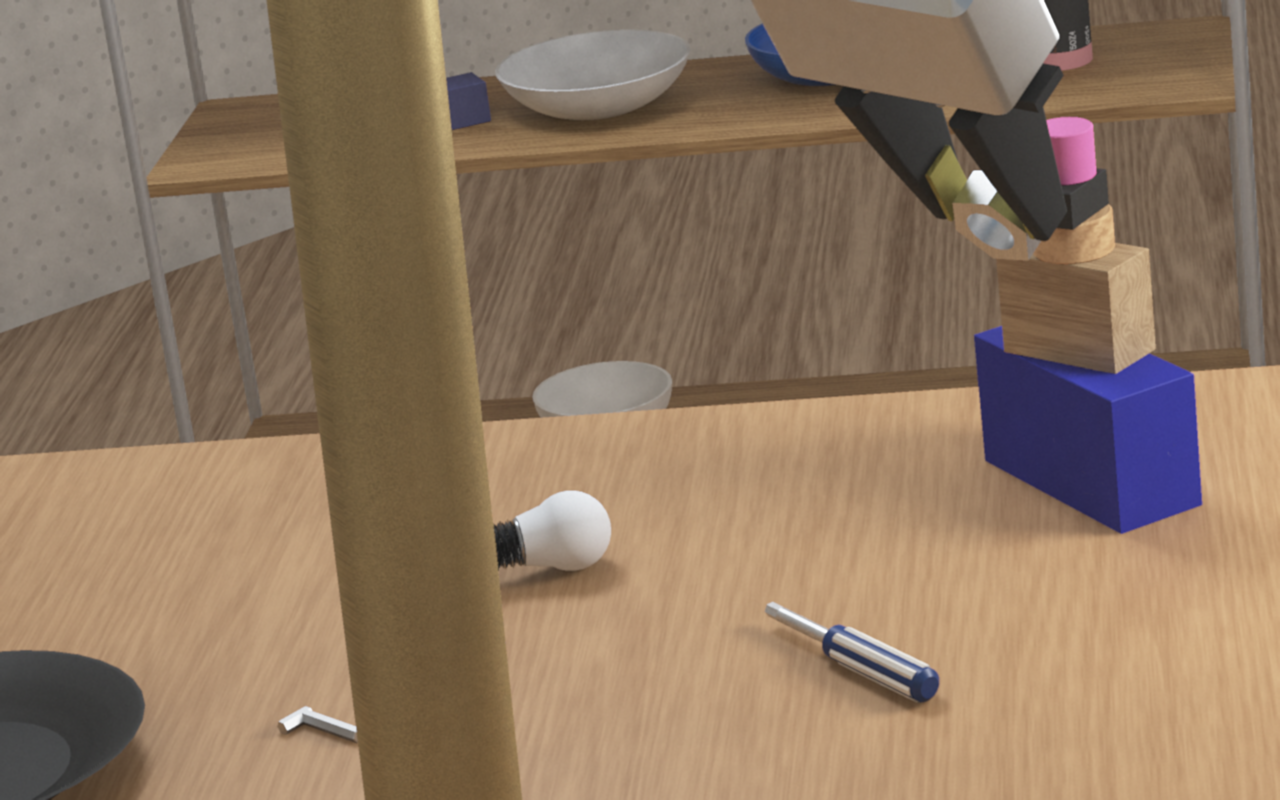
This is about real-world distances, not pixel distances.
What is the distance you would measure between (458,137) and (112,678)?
1.238 m

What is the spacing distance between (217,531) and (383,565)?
0.829 m

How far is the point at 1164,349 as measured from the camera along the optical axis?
3.928 metres

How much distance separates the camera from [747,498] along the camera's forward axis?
1892 mm

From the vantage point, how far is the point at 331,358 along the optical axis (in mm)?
1103

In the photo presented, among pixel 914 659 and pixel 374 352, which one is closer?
pixel 374 352

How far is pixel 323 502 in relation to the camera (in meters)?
1.956

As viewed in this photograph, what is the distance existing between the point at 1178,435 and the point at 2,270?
2839 millimetres

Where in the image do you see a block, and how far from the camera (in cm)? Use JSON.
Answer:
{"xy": [1093, 433], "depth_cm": 179.1}

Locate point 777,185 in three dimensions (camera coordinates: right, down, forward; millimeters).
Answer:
(180, -281, 4599)

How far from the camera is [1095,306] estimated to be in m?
1.790

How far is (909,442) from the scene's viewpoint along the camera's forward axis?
6.351ft

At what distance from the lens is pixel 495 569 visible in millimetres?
1143

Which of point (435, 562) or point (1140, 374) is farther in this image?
point (1140, 374)

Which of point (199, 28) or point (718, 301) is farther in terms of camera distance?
point (199, 28)

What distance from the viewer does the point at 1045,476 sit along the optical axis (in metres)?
1.846

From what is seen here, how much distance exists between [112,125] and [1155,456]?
2.859 metres

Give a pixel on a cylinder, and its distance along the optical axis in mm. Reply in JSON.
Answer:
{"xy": [1073, 149], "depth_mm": 1773}

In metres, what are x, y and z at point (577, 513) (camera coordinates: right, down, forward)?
(-0.032, 0.059, 1.812)
